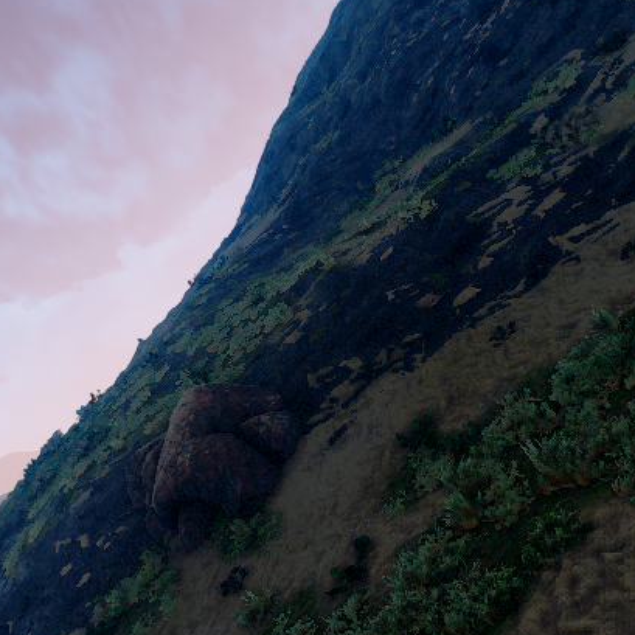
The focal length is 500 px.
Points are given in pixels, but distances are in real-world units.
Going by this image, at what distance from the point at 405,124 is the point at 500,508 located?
22905 millimetres

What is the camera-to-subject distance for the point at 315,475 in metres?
9.92

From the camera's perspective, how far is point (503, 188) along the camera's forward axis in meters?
13.3

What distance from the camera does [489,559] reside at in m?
4.30

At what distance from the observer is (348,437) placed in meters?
10.3

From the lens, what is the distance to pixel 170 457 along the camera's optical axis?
38.6 feet

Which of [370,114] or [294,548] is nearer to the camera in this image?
[294,548]

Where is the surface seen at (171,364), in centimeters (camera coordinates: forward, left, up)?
(2117, 583, -203)

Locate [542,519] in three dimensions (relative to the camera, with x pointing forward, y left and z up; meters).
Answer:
(4.04, -2.01, -1.80)

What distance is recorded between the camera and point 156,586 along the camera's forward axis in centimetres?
1094

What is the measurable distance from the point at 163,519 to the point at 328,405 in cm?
513

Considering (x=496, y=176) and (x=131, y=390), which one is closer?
(x=496, y=176)

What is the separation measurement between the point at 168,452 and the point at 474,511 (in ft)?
28.2

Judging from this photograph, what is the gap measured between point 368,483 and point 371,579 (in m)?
2.62

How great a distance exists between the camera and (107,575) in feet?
40.4

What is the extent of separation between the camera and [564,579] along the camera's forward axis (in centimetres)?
323

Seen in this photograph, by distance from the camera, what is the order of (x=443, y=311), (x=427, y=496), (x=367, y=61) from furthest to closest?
1. (x=367, y=61)
2. (x=443, y=311)
3. (x=427, y=496)

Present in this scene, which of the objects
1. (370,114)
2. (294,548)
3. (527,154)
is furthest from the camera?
(370,114)

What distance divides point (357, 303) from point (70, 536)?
11.0 m

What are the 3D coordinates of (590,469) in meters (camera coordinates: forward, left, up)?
(4.34, -2.62, -1.46)

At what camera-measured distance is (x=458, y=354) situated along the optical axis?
9.91 meters

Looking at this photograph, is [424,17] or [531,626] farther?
[424,17]

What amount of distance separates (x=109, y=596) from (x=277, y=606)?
6199 mm
